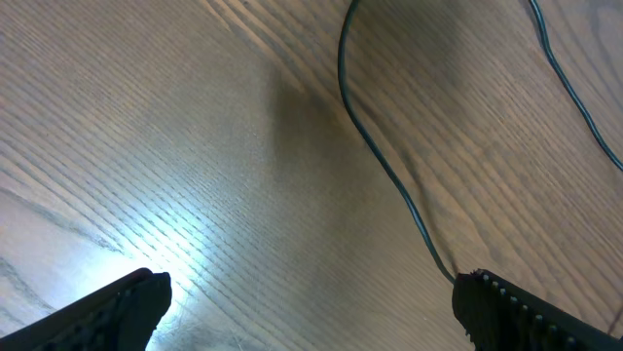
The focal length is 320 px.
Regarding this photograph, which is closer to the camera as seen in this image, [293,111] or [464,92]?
[293,111]

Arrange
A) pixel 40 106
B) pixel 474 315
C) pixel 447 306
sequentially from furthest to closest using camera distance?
pixel 447 306, pixel 40 106, pixel 474 315

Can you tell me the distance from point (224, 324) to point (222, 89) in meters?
0.187

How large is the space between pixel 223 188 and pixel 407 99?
0.169 meters

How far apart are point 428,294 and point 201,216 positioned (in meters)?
0.210

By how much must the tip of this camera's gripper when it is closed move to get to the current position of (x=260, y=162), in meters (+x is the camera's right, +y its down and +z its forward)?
(-0.041, -0.045, 0.156)

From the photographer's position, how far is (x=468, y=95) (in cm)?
28.0

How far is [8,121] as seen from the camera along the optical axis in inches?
8.60

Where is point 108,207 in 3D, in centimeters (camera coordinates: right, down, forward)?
(-15.3, 2.3, 23.3)

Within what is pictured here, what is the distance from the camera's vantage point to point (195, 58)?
23.7 centimetres

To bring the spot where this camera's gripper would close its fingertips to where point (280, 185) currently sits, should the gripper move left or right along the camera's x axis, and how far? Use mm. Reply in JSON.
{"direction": "left", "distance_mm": 26}

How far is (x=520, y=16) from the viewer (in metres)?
0.284

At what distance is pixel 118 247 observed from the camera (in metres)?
0.236

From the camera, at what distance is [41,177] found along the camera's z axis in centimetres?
22.4

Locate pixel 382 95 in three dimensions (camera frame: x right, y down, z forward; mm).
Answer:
(57, -68, 265)

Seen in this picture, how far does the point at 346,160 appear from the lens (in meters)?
0.263

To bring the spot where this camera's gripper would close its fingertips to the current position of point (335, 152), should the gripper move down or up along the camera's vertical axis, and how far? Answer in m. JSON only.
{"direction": "up", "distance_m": 0.053}

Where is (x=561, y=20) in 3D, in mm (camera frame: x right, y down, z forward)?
(230, -144, 292)

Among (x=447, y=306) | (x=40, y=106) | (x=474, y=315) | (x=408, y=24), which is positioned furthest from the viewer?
(x=447, y=306)

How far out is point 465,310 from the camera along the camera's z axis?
99 millimetres

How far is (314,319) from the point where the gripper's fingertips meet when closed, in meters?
0.193

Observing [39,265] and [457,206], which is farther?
[457,206]

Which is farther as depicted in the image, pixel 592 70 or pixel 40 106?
pixel 592 70

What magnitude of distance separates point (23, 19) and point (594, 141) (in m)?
0.489

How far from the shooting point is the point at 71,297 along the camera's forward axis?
0.233 m

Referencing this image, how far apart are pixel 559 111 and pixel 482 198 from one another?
0.373 feet

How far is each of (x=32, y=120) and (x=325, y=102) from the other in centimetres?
21.2
